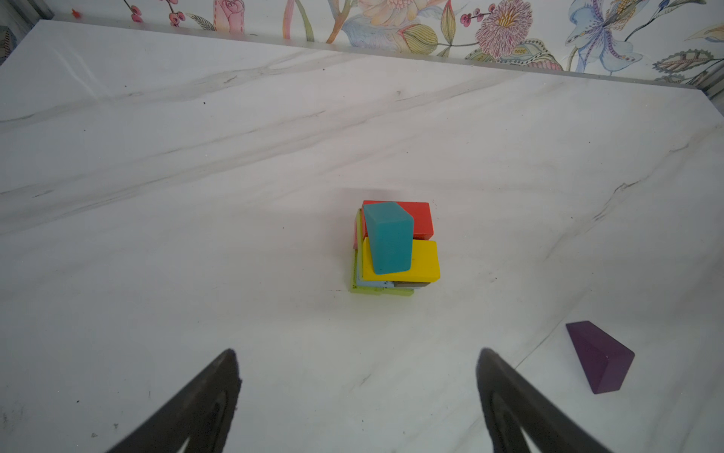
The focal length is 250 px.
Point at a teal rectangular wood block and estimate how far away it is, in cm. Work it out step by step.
Position in the image: (390, 224)
Edges: (369, 240), (413, 234)
Apparent span = √((413 − 369)² + (240 − 234)²) = 44 px
Physical span ≈ 3.4 cm
Distance = focal length × physical span ÷ apparent span = 250 × 3.4 ÷ 44 = 19.3 cm
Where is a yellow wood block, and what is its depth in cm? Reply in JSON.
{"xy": [423, 272], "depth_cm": 20.3}
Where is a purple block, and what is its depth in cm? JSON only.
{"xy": [604, 356], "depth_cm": 22.5}
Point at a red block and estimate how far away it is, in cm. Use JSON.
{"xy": [423, 222], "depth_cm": 22.2}
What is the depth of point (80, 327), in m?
0.211
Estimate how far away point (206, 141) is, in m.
0.302
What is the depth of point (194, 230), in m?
0.256
